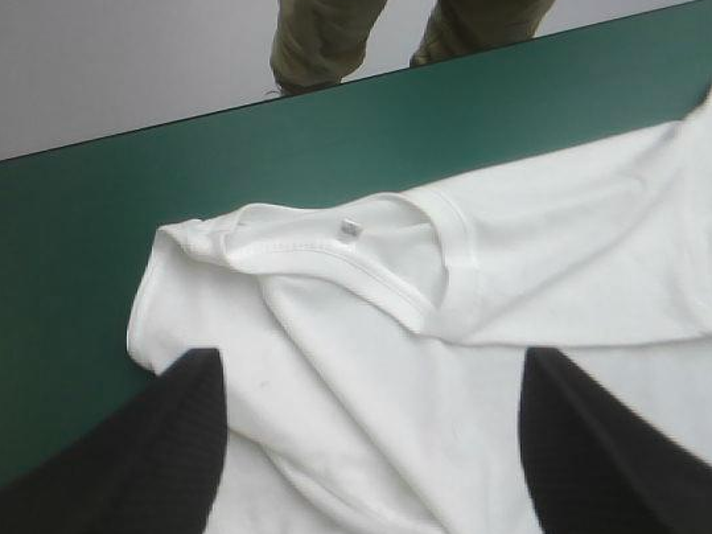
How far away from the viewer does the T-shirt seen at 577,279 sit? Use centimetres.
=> about 44.8 centimetres
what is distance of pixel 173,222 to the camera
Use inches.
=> about 17.8 inches
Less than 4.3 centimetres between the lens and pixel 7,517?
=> no
